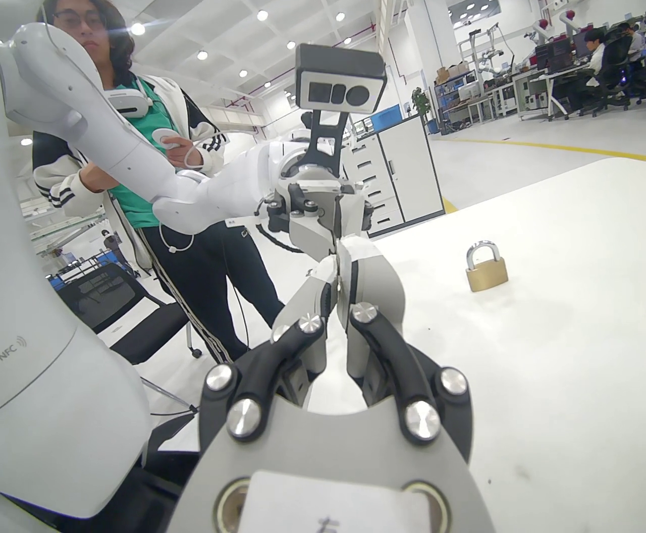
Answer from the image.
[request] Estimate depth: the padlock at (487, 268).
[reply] 28.6 centimeters
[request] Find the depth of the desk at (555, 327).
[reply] 21.2 centimeters
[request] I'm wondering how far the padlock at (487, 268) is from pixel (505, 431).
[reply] 17.9 centimeters
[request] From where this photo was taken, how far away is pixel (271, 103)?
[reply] 593.8 centimeters
